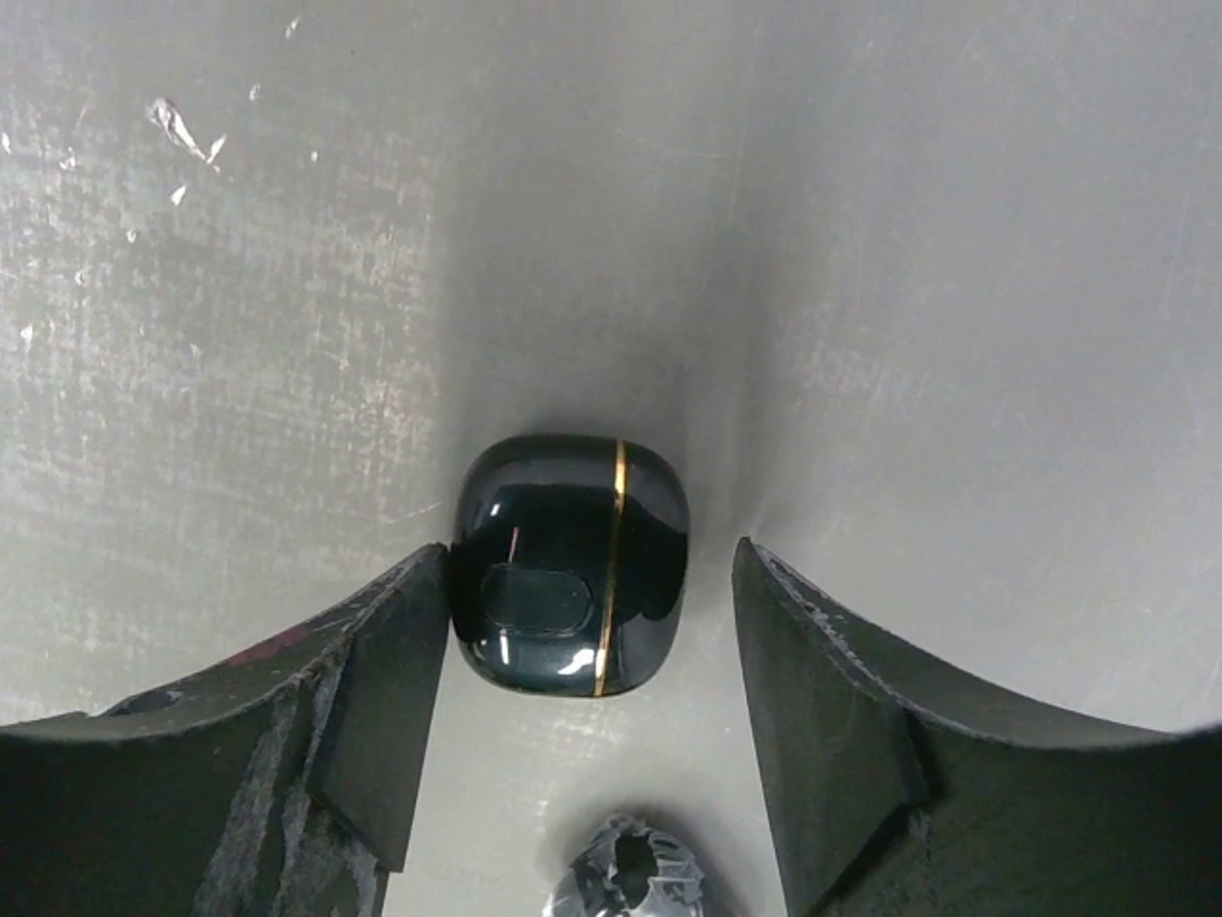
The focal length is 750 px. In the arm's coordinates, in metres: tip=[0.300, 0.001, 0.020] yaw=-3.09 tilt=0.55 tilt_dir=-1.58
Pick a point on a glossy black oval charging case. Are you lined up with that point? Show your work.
Glossy black oval charging case: at (569, 526)
Going straight down, the gripper lands at: (592, 566)
Error right in the image: about -0.004 m
Error up in the image: about 0.015 m
Image right, in the arm's axes = (cos(yaw), sin(yaw)) = (cos(-3.09), sin(-3.09)) = (-0.999, -0.052)
Image up, in the arm's axes = (-sin(yaw), cos(yaw)) = (0.052, -0.999)
Move = error right * image right + error up * image up = -0.004 * (-0.999, -0.052) + 0.015 * (0.052, -0.999) = (0.005, -0.015) m
New position = tip + move = (0.300, 0.001) + (0.005, -0.015) = (0.305, -0.014) m
Length of the move = sqrt(0.005^2 + (-0.015)^2) = 0.016 m
Lined up (within 0.02 m)? 0.016 < 0.02, so yes
